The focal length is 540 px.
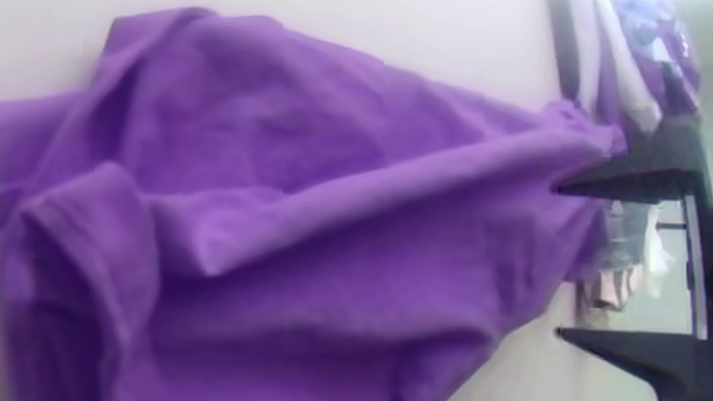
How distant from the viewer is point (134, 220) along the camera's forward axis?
0.385 ft

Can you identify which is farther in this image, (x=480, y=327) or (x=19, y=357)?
(x=480, y=327)

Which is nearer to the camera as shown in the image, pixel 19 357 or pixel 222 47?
pixel 19 357

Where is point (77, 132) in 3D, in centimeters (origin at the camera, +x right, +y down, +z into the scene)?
(-7.5, -2.1, 13.4)

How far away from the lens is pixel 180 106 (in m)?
0.144

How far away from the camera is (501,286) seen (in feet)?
0.987

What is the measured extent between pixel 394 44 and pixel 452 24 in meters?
0.090

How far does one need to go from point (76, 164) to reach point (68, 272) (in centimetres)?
3.7

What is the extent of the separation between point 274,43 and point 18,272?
10.3cm

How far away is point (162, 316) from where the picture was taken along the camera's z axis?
0.428ft

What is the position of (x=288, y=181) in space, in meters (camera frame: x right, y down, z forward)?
(-0.020, -0.006, 0.165)

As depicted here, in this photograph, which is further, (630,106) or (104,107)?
(630,106)

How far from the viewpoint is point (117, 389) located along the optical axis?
0.112 m

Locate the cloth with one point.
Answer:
(326, 249)

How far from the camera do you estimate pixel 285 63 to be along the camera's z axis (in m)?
0.169

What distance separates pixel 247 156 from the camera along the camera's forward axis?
0.156 m

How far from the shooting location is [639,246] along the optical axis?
634 millimetres

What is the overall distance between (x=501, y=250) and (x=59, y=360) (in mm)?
241
